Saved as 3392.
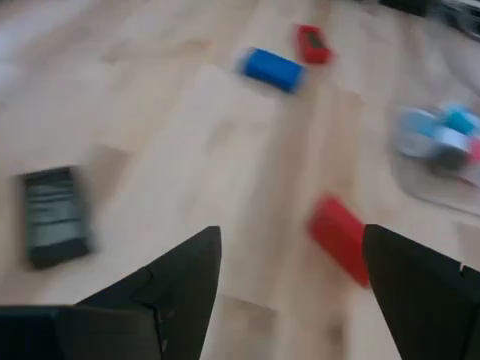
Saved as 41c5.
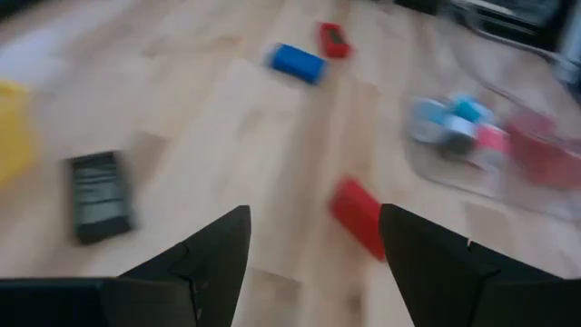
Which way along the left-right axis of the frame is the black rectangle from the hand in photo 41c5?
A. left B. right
A
